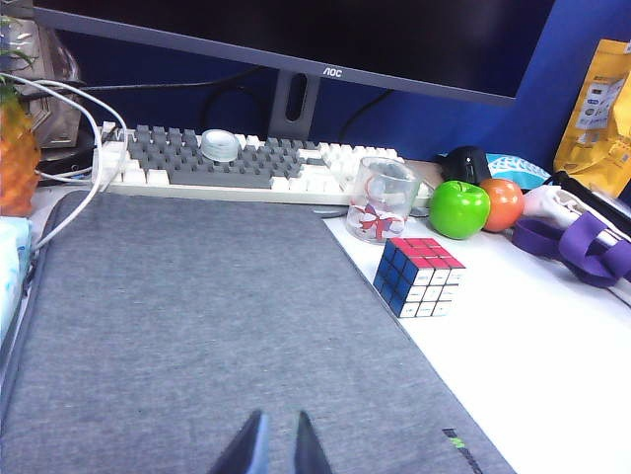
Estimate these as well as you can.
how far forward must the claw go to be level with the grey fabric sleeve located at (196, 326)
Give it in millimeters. The grey fabric sleeve located at (196, 326) is 186 millimeters ahead.
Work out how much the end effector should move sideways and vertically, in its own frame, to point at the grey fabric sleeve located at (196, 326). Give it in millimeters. Aligning the claw with the grey fabric sleeve located at (196, 326) in the gripper frame takes 84 millimeters to the left and 133 millimeters down.
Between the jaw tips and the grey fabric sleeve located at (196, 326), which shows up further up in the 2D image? The grey fabric sleeve located at (196, 326) is further up in the 2D image.
